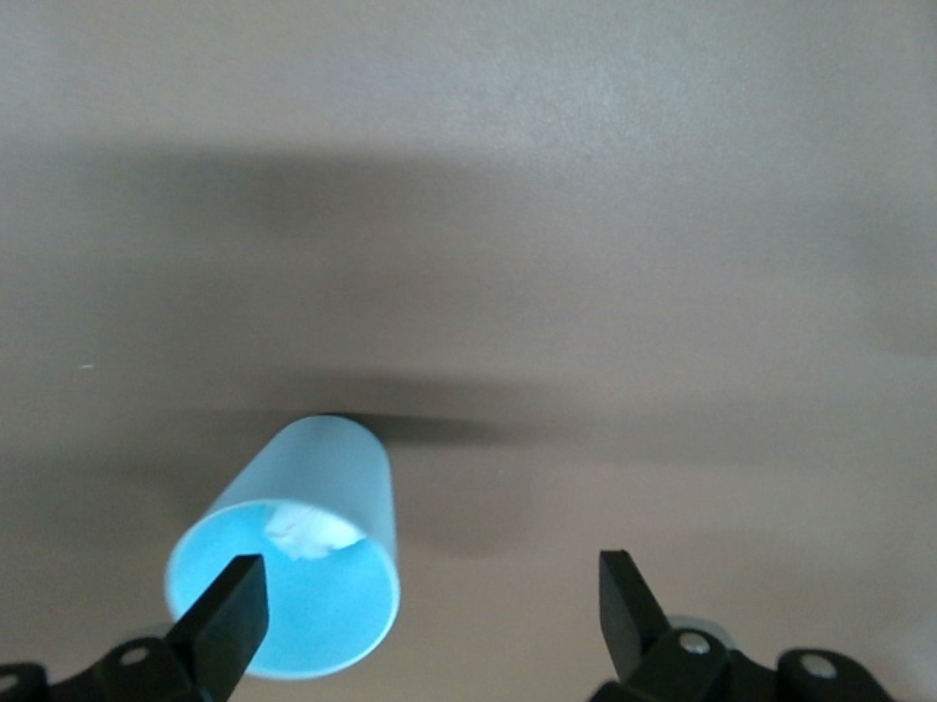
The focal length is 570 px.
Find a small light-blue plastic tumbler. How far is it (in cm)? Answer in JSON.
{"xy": [311, 505], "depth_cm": 18.3}
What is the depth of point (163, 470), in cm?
26.3
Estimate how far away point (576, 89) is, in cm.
21.2
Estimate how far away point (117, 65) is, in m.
0.202
